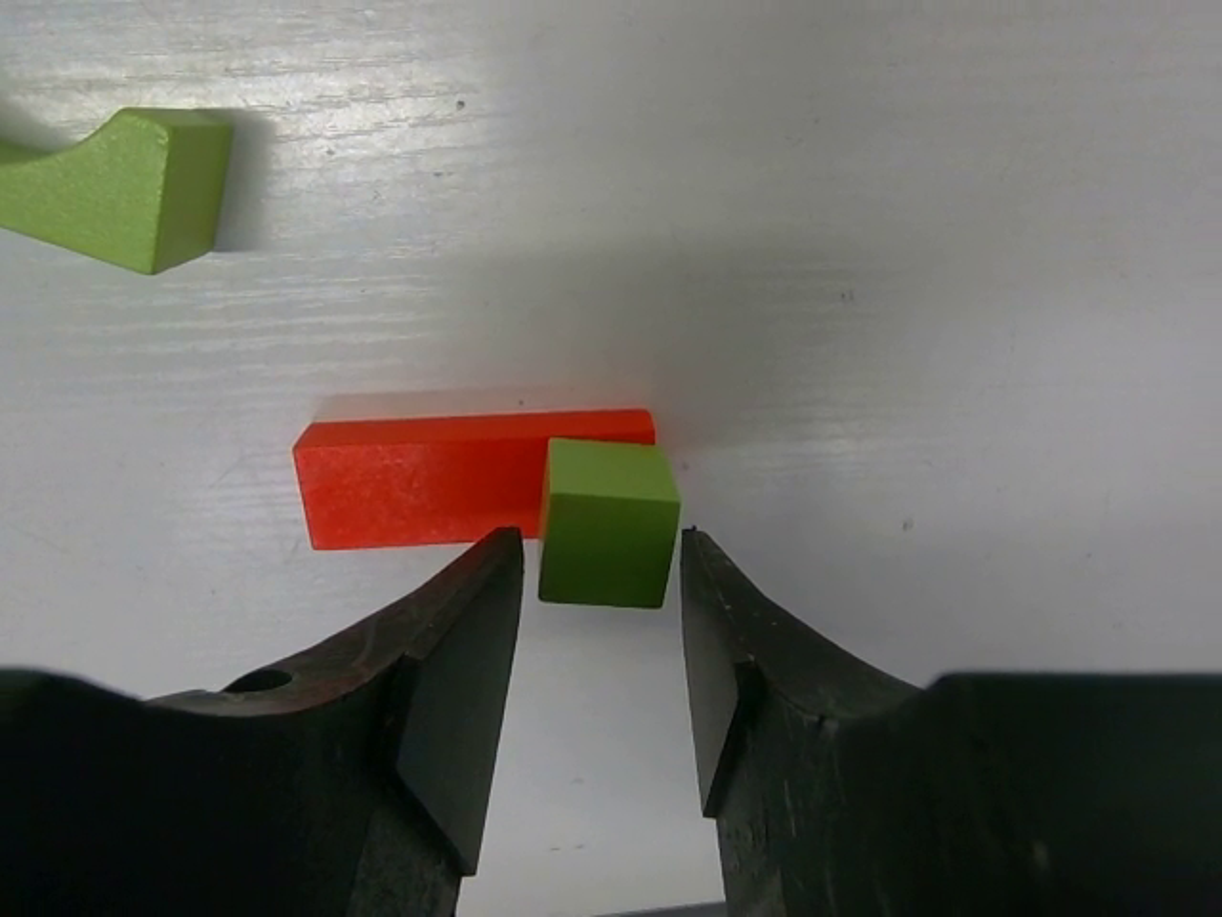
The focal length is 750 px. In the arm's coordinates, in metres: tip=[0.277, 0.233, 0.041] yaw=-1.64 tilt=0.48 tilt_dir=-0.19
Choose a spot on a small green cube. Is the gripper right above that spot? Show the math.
Small green cube: pixel (608, 524)
Where the gripper would land: (598, 549)
Gap right in the image: about 0.001 m
Gap up in the image: about 0.009 m
Image right, in the arm's axes = (cos(yaw), sin(yaw)) = (cos(-1.64), sin(-1.64)) = (-0.069, -0.998)
Image up, in the arm's axes = (-sin(yaw), cos(yaw)) = (0.998, -0.069)
Move = gap right * image right + gap up * image up = 0.001 * (-0.069, -0.998) + 0.009 * (0.998, -0.069) = (0.009, -0.002) m
Target = tip + move = (0.277, 0.233) + (0.009, -0.002) = (0.286, 0.231) m
Length of the move = sqrt(0.009^2 + (-0.002)^2) = 0.009 m
Lined up (within 0.02 m)? 0.009 < 0.02, so yes
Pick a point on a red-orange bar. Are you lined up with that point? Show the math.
Red-orange bar: pixel (430, 480)
Where the gripper would land: (598, 549)
Gap right in the image: about -0.036 m
Gap up in the image: about 0.009 m
Image right, in the arm's axes = (cos(yaw), sin(yaw)) = (cos(-1.64), sin(-1.64)) = (-0.069, -0.998)
Image up, in the arm's axes = (-sin(yaw), cos(yaw)) = (0.998, -0.069)
Move = gap right * image right + gap up * image up = -0.036 * (-0.069, -0.998) + 0.009 * (0.998, -0.069) = (0.011, 0.035) m
Target = tip + move = (0.277, 0.233) + (0.011, 0.035) = (0.288, 0.268) m
Length of the move = sqrt(0.011^2 + 0.035^2) = 0.037 m
Lined up (within 0.02 m)? 0.037 >= 0.02, so no
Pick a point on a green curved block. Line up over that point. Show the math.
Green curved block: pixel (117, 188)
Where the gripper would land: (598, 549)
Gap right in the image: about -0.077 m
Gap up in the image: about 0.069 m
Image right, in the arm's axes = (cos(yaw), sin(yaw)) = (cos(-1.64), sin(-1.64)) = (-0.069, -0.998)
Image up, in the arm's axes = (-sin(yaw), cos(yaw)) = (0.998, -0.069)
Move = gap right * image right + gap up * image up = -0.077 * (-0.069, -0.998) + 0.069 * (0.998, -0.069) = (0.074, 0.072) m
Target = tip + move = (0.277, 0.233) + (0.074, 0.072) = (0.351, 0.305) m
Length of the move = sqrt(0.074^2 + 0.072^2) = 0.103 m
Lined up to begin with (within 0.02 m)? 0.103 >= 0.02, so no
